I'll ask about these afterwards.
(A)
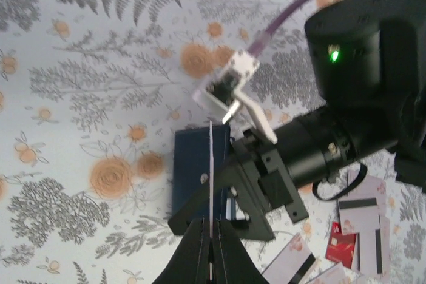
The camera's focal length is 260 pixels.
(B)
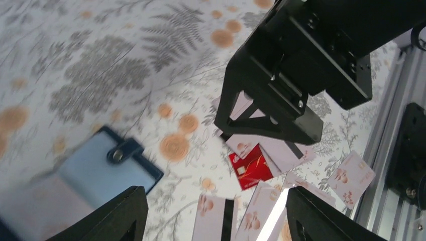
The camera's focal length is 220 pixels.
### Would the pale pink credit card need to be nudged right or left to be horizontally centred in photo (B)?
left

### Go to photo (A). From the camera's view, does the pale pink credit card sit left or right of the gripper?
right

